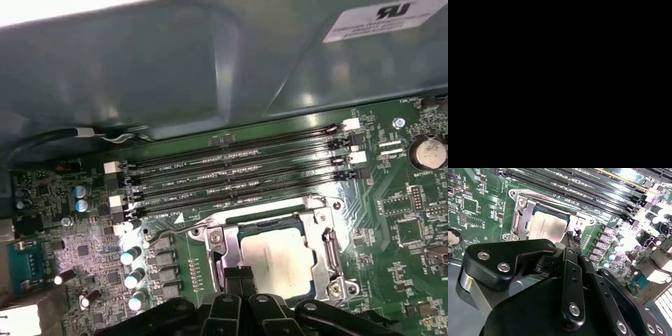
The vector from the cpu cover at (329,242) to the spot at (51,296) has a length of 17.4 centimeters.
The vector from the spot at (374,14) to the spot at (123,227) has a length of 16.4 centimeters.
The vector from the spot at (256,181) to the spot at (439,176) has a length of 12.3 centimeters.
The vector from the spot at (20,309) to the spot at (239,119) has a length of 16.2 centimeters.
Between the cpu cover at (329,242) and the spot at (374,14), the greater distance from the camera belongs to the cpu cover at (329,242).
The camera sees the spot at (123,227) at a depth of 17.5 centimeters.
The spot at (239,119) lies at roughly 17.0 centimeters from the camera.
